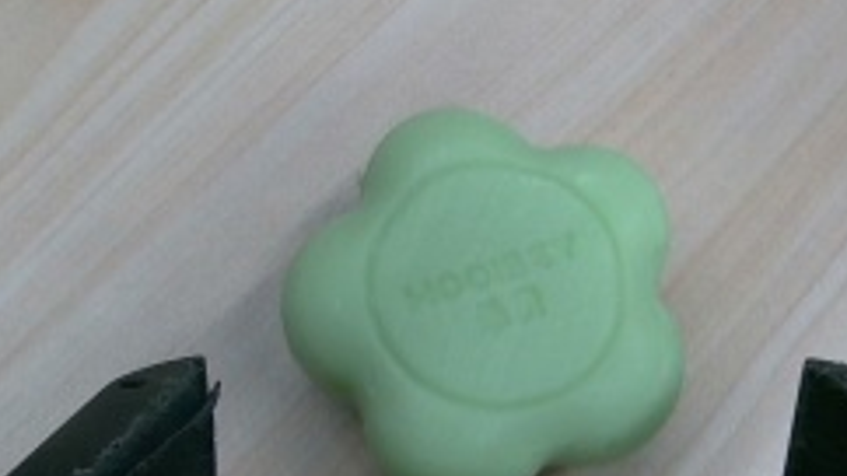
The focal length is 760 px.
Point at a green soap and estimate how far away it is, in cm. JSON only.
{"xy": [477, 320], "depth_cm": 11.2}
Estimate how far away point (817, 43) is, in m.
0.16
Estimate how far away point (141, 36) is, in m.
0.16
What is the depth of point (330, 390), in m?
0.12
